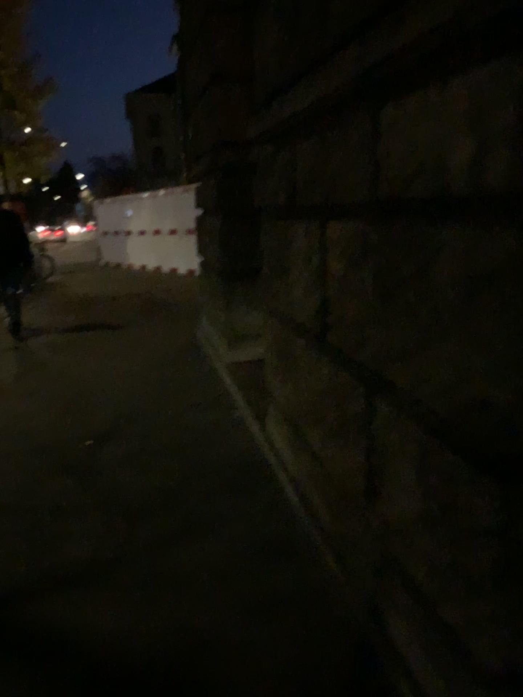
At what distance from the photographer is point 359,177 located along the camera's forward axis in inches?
71.5

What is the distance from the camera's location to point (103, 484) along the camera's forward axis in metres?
3.06

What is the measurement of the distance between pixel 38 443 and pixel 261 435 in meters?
1.43

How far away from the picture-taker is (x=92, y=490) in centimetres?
300

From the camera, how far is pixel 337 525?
2.27 m

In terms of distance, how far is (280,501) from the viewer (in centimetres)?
278

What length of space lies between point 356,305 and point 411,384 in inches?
16.5

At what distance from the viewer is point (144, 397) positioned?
4.52m

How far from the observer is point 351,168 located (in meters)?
1.89

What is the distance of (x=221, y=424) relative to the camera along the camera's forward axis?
3826 millimetres

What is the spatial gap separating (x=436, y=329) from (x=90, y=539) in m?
1.86

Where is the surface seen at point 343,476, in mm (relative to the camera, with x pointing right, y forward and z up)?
(311, 2189, -509)

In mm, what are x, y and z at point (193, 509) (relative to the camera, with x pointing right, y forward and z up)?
(-314, 2740, -790)

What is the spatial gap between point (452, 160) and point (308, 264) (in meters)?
1.16

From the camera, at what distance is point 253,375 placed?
4.34 m

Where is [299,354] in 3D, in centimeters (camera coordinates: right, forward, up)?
(18, 263, -6)
